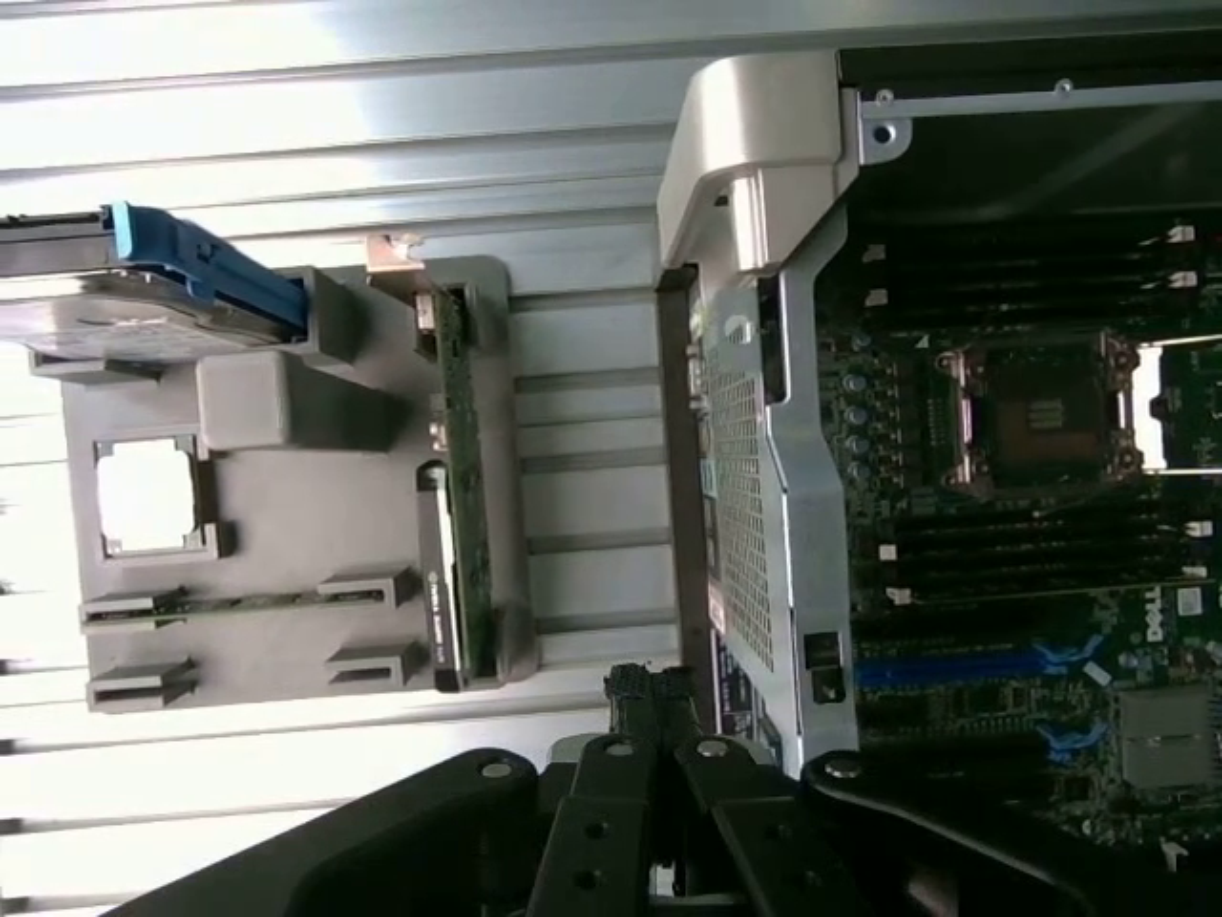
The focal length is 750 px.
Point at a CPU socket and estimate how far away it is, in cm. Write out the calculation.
Position in the image: (1041, 409)
Opposite edges: (957, 422), (1130, 410)
Apparent span = sqrt((1130 - 957)^2 + (422 - 410)^2) = 173 px
Physical span: about 8.3 cm
Distance from the camera = focal length * physical span / apparent span = 750 * 8.3 / 173 = 36.0 cm
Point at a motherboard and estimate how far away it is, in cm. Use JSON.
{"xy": [1020, 373], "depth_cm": 35.4}
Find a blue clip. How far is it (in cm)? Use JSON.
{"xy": [159, 243], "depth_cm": 21.3}
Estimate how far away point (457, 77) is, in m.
0.36
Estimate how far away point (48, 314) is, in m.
0.24
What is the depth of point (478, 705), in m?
0.37
